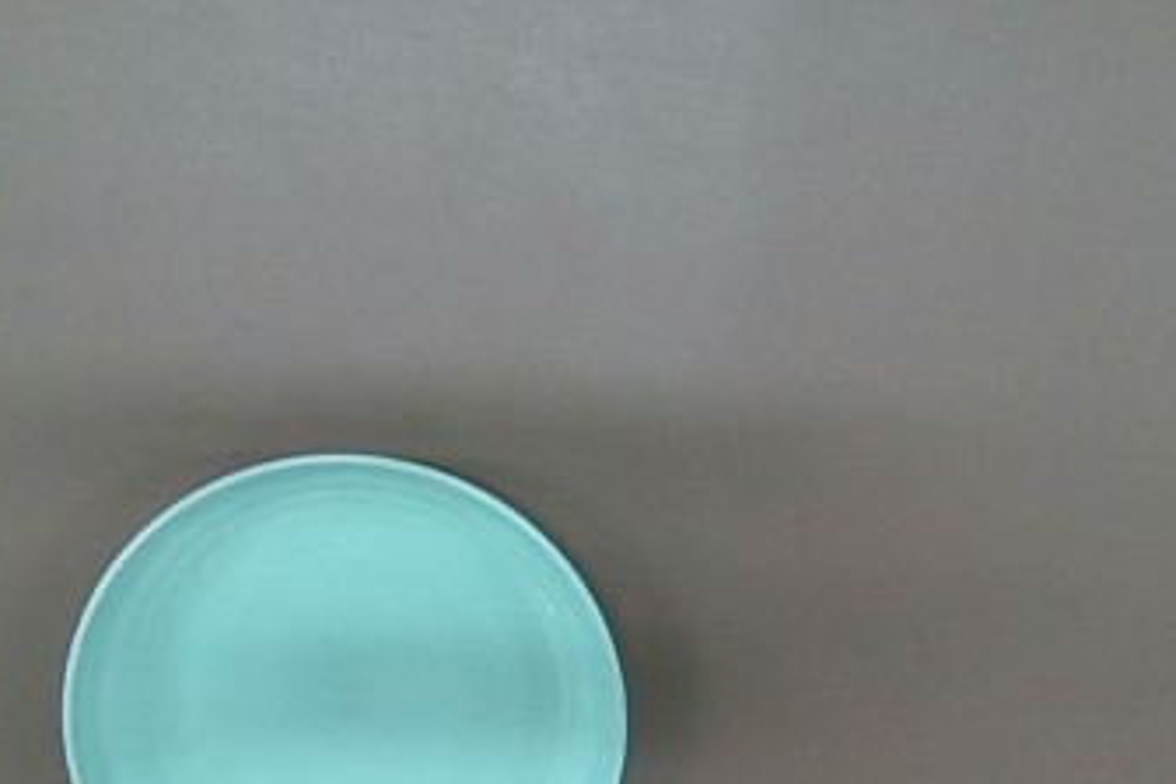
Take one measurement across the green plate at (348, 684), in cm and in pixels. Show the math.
True size ≈ 19.8 cm
Edge pixels: (64, 719), (624, 719)
Apparent size = 624 − 64 = 560 px
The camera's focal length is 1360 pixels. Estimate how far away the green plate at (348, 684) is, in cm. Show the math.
Depth = focal length × true size ÷ apparent size = 1360 × 19.8 ÷ 560 = 48.1 cm
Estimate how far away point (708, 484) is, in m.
0.490
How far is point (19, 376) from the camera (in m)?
0.477
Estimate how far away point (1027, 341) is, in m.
0.481
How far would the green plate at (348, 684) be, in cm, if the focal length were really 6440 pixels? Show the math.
Depth = focal length × true size ÷ apparent size = 6440 × 19.8 ÷ 560 = 227.7 cm
